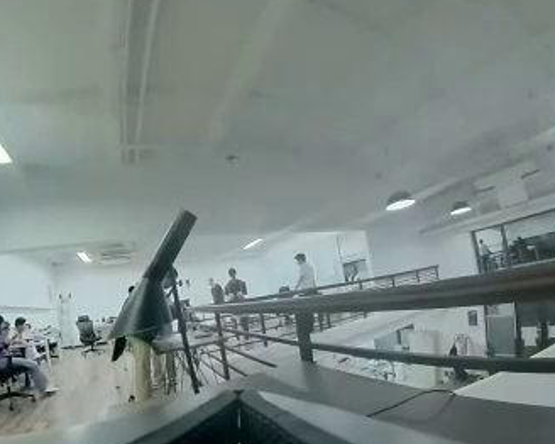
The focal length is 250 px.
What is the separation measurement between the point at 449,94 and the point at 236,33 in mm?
3215

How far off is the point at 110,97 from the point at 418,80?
393.2cm

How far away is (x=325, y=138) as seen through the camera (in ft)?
14.78

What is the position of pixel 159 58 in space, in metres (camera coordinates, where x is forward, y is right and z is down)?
(2.395, -1.174, -1.791)

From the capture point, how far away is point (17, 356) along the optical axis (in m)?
2.34

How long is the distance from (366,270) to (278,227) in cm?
223.8

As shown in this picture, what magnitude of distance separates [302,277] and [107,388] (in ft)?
12.27

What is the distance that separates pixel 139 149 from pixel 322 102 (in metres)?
2.74

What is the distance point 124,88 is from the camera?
2.35 m

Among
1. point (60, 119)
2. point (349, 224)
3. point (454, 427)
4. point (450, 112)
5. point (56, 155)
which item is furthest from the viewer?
point (349, 224)

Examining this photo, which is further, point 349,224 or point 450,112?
point 349,224

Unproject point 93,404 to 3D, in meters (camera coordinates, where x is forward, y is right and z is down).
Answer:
(2.052, -2.145, 2.095)

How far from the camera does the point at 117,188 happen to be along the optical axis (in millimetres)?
3443

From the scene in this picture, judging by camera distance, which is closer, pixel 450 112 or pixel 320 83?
pixel 320 83

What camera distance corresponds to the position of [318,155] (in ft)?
16.32

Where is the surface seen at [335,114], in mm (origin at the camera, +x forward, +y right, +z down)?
(3944, 914, -1669)

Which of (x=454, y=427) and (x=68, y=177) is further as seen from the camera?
(x=68, y=177)

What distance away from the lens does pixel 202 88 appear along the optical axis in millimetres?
2980

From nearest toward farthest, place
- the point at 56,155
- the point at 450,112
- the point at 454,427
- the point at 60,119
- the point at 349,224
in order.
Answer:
the point at 454,427 < the point at 60,119 < the point at 56,155 < the point at 450,112 < the point at 349,224

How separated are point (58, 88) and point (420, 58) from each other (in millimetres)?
4269

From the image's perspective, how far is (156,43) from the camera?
87.42 inches

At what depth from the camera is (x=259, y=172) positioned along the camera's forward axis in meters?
4.52

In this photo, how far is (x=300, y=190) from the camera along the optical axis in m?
4.84
